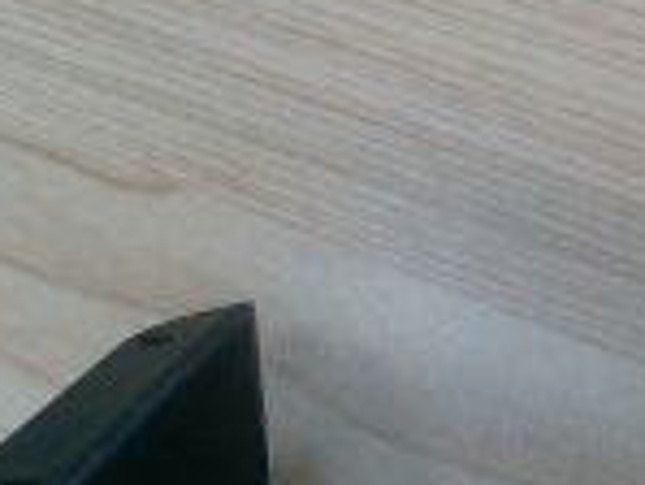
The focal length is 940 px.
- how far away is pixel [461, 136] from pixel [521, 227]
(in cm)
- 1.6 centimeters
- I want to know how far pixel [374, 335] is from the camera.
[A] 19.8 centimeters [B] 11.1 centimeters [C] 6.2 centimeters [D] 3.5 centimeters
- B
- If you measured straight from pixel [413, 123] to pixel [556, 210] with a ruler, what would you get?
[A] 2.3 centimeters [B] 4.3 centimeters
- A
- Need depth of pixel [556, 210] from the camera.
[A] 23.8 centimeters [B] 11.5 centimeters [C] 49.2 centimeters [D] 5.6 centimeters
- B
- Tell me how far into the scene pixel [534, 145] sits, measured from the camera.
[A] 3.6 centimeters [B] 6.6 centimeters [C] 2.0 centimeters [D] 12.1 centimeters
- D
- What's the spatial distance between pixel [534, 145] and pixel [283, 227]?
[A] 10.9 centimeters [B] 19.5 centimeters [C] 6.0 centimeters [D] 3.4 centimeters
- D
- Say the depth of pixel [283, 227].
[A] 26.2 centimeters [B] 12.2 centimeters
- B
